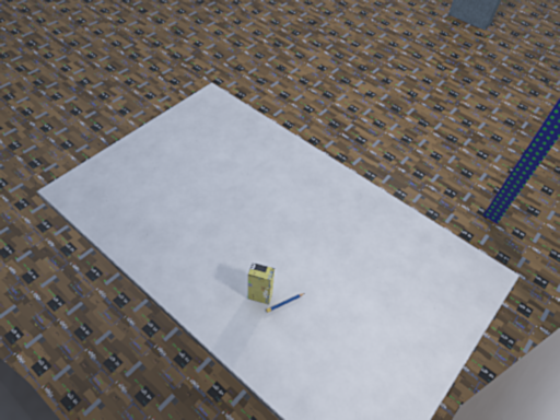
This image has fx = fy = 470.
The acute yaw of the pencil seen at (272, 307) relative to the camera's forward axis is 58°.
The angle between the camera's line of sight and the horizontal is 52°.
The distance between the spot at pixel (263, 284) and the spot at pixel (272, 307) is 0.079 m.
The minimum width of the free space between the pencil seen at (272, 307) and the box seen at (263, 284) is 0.007 m.
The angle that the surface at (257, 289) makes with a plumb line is 0°.
